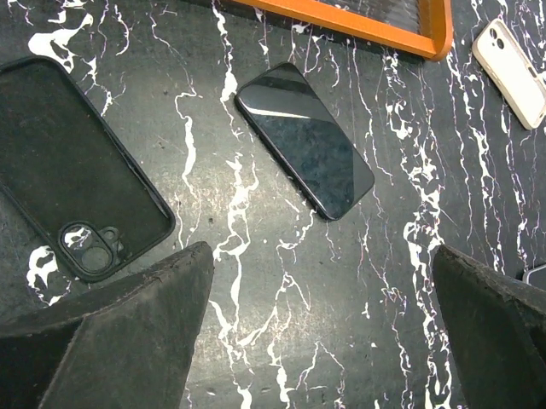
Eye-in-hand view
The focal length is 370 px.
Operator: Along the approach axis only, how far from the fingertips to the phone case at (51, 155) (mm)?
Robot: 105 mm.
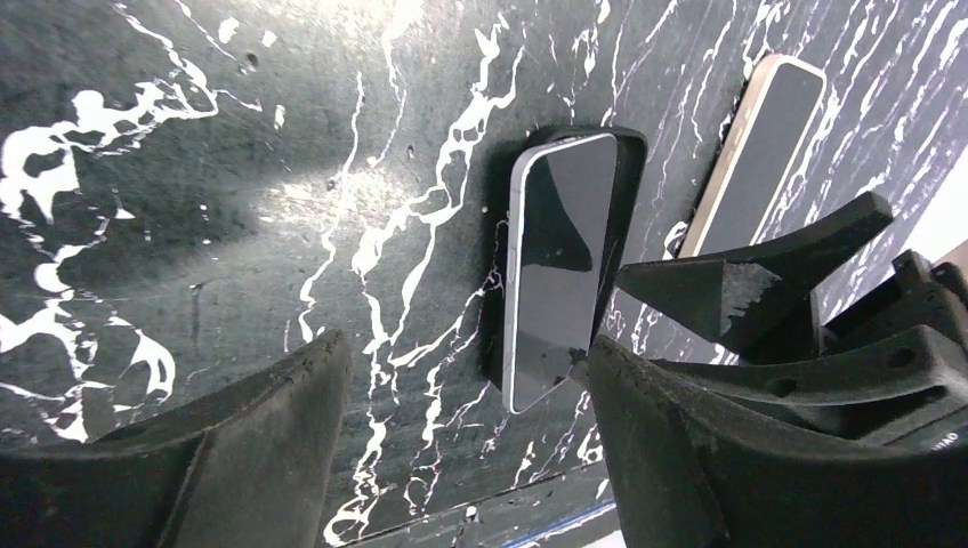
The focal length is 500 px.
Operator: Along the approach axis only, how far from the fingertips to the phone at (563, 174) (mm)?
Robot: 96 mm.
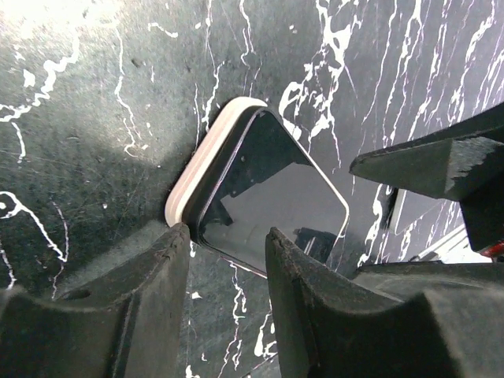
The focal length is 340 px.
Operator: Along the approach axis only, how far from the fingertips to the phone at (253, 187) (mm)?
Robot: 27 mm.
